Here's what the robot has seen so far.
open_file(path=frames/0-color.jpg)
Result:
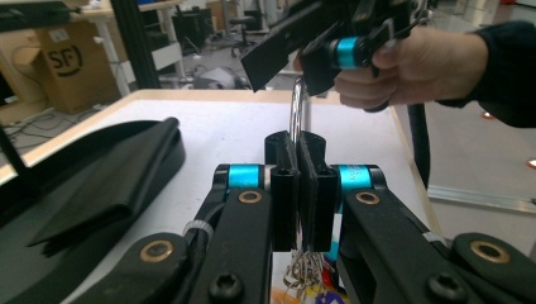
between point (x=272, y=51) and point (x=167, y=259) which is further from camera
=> Point (x=272, y=51)
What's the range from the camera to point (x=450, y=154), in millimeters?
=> About 1397 mm
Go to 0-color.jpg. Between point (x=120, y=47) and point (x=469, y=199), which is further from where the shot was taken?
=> Point (x=120, y=47)
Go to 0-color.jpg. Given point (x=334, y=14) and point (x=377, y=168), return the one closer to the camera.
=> Point (x=377, y=168)
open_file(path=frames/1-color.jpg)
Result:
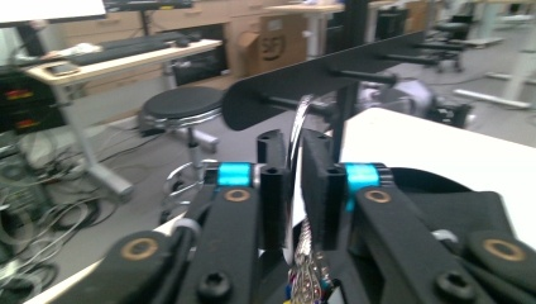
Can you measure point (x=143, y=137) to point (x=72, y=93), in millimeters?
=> About 568 mm
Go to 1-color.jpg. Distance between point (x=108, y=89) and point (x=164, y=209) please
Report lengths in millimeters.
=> About 754 mm
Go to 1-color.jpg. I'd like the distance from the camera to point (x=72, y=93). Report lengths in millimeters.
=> About 1381 mm
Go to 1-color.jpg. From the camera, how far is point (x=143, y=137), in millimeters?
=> About 1899 mm
